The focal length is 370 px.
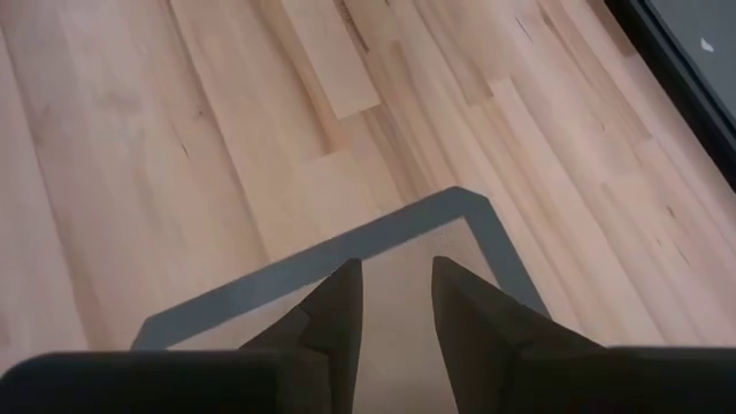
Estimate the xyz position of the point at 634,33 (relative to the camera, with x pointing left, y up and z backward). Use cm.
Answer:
(-25.7, 16.7, -35.2)

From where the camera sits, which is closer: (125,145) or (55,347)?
(55,347)

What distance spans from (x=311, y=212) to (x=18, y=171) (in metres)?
0.229

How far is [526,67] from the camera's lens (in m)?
0.340

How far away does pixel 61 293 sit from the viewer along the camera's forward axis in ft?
0.880

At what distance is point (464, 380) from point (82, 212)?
313 millimetres

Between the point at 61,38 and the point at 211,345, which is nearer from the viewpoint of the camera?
the point at 211,345

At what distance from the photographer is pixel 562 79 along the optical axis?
0.340 m

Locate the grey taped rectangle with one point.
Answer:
[344, 253]

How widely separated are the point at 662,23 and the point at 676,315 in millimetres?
263

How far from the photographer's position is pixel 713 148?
32.8 cm

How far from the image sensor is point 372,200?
300 mm

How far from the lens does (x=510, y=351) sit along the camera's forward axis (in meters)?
0.060

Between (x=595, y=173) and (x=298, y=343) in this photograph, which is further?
(x=595, y=173)

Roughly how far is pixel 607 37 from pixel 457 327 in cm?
39.3

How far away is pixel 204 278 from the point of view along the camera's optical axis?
277 mm

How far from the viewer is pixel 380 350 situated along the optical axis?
0.273 meters

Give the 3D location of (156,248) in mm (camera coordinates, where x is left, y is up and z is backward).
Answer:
(157, -30, -280)
